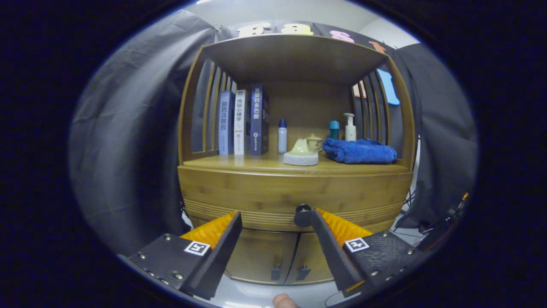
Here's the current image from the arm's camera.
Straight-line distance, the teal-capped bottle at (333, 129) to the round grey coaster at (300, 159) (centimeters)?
Roughly 29.4 cm.
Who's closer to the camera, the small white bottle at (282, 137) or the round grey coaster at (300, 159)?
The round grey coaster is the nearer one.
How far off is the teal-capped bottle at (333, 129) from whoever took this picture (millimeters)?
It's about 476 mm away.
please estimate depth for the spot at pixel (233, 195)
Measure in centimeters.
Its depth is about 24.2 cm.
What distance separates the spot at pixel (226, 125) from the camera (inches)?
Depth: 16.6 in.
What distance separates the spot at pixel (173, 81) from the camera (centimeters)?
About 44.8 cm.
